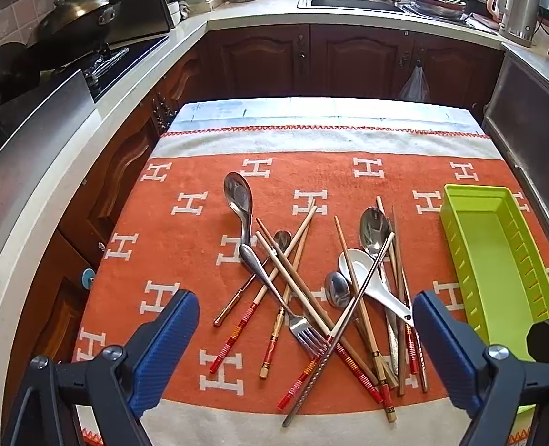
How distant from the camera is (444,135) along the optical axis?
1.569 feet

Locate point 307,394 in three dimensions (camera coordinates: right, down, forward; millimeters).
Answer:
(27, 166, 247)

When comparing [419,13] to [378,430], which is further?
[419,13]

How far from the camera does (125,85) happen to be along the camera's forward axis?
19.98 inches

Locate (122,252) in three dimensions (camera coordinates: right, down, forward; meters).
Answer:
(-0.215, 0.043, 0.372)

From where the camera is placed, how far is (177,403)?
0.251 metres

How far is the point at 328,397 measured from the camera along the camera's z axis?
24.7 centimetres

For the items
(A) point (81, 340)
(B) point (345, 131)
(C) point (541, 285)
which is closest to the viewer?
(C) point (541, 285)

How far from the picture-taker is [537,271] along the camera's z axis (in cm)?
25.2

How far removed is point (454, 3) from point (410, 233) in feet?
3.645

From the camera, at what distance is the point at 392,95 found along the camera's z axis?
97.1 centimetres

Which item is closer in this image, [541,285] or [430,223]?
[541,285]

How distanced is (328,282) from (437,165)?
28.5 centimetres

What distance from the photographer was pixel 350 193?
404mm

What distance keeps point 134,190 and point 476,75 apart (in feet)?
3.908

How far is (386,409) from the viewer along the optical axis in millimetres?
226

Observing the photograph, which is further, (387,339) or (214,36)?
(214,36)

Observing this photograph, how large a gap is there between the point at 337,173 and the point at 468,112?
41.4 centimetres

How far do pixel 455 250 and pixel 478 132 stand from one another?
0.359 m

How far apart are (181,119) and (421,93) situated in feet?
2.789

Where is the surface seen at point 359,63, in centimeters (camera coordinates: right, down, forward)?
(28.7, -56.3, 88.9)

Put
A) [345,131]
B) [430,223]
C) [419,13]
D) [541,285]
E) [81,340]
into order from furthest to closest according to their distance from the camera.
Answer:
[419,13] → [345,131] → [430,223] → [81,340] → [541,285]

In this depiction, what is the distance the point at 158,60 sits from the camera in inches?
22.76
